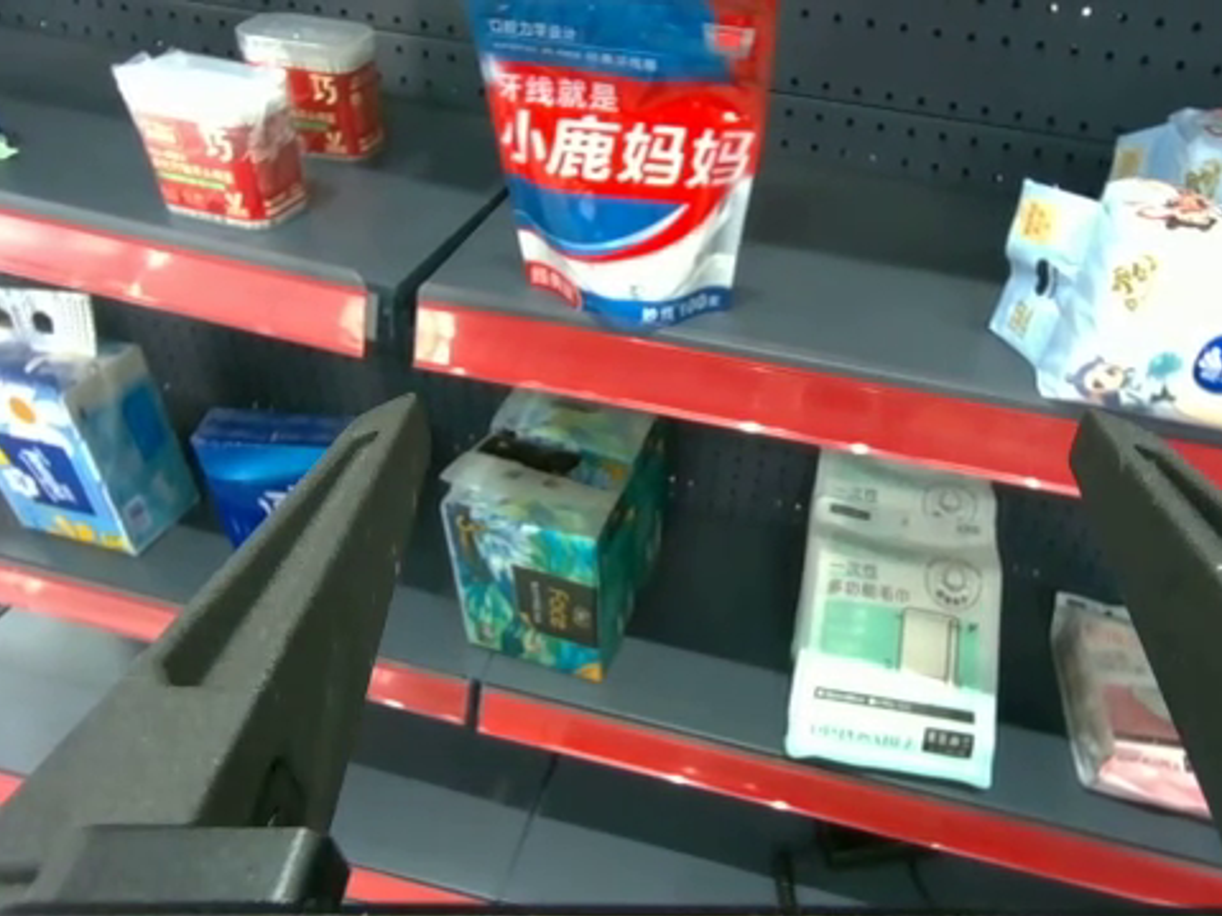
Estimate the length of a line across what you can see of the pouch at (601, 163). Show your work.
Actual span: about 13.6 cm
Edge pixels: (501, 163), (756, 163)
Span in pixels = 756 - 501 = 255 px
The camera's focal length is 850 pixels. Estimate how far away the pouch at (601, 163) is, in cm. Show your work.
Distance = focal length * actual span / span in pixels = 850 * 13.6 / 255 = 45.3 cm
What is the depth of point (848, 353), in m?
0.474
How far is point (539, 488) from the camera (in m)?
0.648
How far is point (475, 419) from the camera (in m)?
0.888
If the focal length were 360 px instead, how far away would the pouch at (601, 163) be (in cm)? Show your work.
Distance = focal length * actual span / span in pixels = 360 * 13.6 / 255 = 19.2 cm
